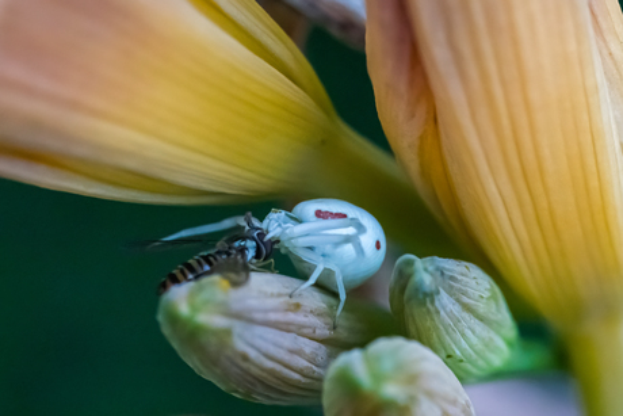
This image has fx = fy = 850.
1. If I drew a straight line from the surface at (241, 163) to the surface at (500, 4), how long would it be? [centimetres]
about 2.5 centimetres
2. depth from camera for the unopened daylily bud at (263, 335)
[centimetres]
about 6.0 centimetres
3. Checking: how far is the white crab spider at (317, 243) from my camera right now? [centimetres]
about 7.0 centimetres
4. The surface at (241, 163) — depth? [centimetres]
about 7.1 centimetres
